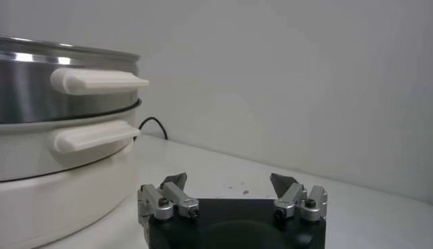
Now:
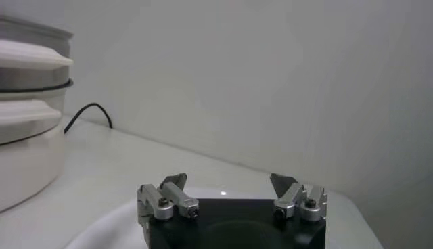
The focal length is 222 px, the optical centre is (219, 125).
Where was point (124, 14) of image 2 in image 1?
[174, 31]
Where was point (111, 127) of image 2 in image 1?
[166, 138]
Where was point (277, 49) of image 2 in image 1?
[333, 46]
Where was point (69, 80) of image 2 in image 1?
[138, 99]
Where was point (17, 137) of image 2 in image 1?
[105, 155]
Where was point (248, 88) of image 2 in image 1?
[303, 91]
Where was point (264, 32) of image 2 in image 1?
[317, 31]
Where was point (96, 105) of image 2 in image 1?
[153, 118]
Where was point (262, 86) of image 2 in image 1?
[318, 87]
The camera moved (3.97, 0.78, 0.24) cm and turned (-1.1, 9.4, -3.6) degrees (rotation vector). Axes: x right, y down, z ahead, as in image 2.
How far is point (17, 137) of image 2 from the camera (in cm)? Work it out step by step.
In image 1: (105, 155)
Lens distortion: small
Without the rotation = (105, 155) rotated by (1.1, -9.4, 3.6) degrees = (53, 144)
Shift in x = 53 - 17 = 36 px
Pixels from centre = 53 - 219 = -166 px
Depth = (focal length * move right - pixels from centre * move ahead) / shift = (222 * 3.97 - (-166) * 0.24) / 36 = (881.34 - (-39.84)) / 36 = 921.18 / 36 = 25.6 cm
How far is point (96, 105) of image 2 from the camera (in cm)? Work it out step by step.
In image 1: (153, 118)
Lens distortion: small
Without the rotation = (153, 118) rotated by (1.1, -9.4, 3.6) degrees = (112, 108)
Shift in x = 112 - 96 = 16 px
Pixels from centre = 112 - 219 = -107 px
Depth = (focal length * move right - pixels from centre * move ahead) / shift = (222 * 3.97 - (-107) * 0.24) / 16 = (881.34 - (-25.68)) / 16 = 907.02 / 16 = 56.7 cm
